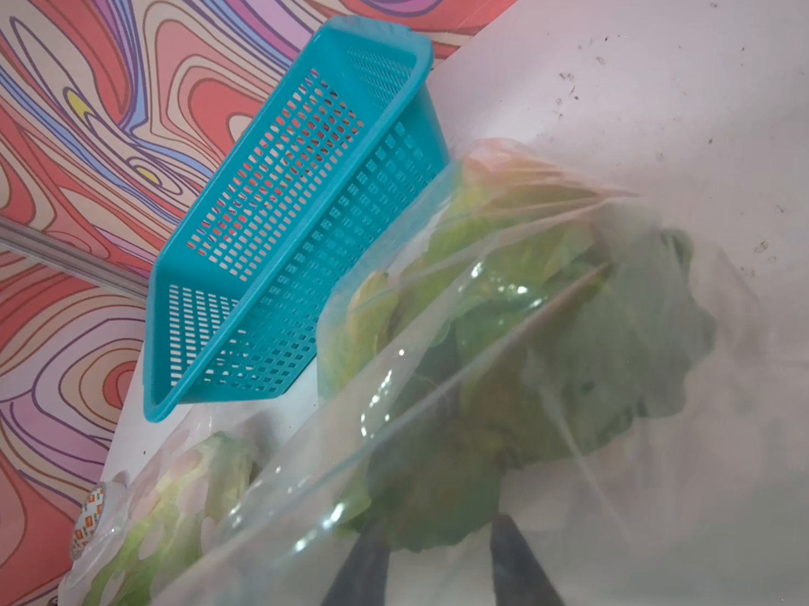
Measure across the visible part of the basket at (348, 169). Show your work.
Actual size ≈ 33.8 cm
Edges: (158, 421), (421, 36)
Size in the image = √((421 − 158)² + (421 − 36)²) = 466 px
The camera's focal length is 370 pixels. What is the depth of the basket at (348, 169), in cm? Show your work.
Depth = focal length × actual size / size in the image = 370 × 33.8 / 466 = 26.8 cm
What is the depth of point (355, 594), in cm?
6.7
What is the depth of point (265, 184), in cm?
45.6
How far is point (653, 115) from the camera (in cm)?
25.8
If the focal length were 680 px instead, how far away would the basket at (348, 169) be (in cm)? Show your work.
Depth = focal length × actual size / size in the image = 680 × 33.8 / 466 = 49.3 cm
